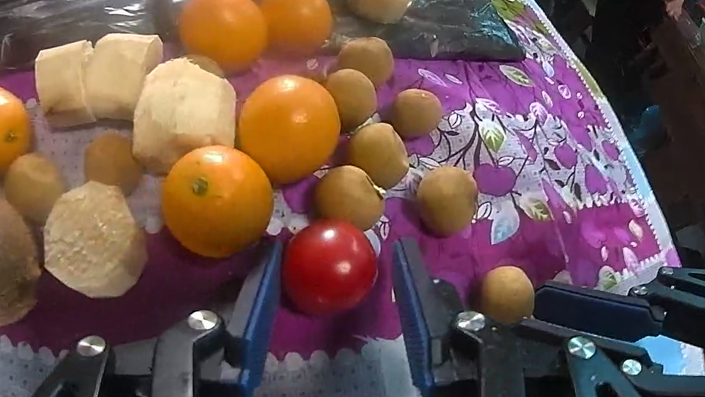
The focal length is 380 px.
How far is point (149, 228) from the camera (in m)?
0.122
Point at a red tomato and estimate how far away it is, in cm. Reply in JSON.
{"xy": [330, 267], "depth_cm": 10.7}
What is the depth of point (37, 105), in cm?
12.8
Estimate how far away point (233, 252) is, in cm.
11.1
